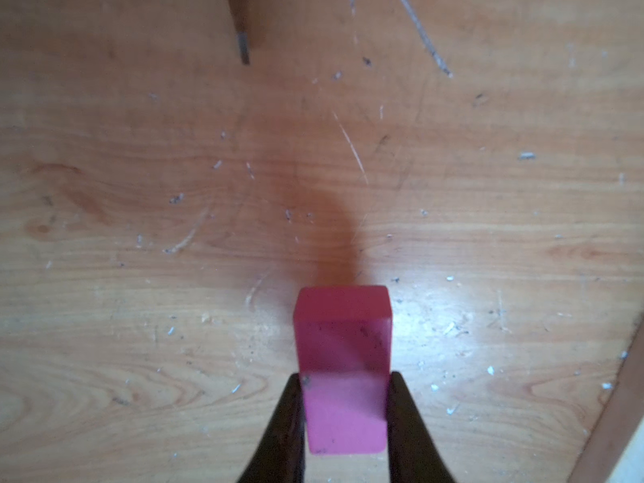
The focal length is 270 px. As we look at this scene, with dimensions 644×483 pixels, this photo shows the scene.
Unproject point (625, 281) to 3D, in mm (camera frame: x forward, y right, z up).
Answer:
(104, 131, -16)

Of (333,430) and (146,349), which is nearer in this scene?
(333,430)

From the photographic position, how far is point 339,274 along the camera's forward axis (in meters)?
0.105

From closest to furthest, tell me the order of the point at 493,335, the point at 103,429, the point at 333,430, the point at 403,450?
the point at 403,450 → the point at 333,430 → the point at 493,335 → the point at 103,429

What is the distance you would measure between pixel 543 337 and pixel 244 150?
0.146 meters

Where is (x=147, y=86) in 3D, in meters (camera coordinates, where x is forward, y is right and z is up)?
(0.085, -0.051, 0.043)

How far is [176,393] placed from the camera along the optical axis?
128 millimetres

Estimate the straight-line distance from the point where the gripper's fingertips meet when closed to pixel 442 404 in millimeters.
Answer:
65

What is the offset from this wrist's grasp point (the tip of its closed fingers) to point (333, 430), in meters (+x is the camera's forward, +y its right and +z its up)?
(-0.003, -0.006, -0.012)

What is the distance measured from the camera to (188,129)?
0.089 metres

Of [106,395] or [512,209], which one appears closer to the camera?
[512,209]

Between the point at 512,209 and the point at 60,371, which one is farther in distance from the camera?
the point at 60,371

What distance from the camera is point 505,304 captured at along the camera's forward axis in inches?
4.28

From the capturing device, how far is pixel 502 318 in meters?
0.111

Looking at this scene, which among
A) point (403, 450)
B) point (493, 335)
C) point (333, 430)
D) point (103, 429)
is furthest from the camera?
point (103, 429)

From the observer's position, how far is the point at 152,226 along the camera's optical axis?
0.101 m

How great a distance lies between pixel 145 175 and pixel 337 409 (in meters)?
0.096

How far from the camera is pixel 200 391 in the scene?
12.7 cm

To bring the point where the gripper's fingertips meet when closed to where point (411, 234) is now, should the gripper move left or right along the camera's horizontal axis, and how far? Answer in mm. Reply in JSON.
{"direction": "right", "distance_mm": 24}

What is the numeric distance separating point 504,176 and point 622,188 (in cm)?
4.8

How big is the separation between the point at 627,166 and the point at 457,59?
3.00 inches

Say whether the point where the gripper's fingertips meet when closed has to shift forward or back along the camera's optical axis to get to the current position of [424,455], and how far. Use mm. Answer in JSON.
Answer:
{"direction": "back", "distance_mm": 34}

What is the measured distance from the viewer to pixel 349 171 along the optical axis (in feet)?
0.301

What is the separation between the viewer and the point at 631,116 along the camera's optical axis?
8.2 cm

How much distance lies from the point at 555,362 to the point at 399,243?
0.100 m

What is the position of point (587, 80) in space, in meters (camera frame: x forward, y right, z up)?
(0.079, 0.087, 0.050)

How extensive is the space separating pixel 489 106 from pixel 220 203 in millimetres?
95
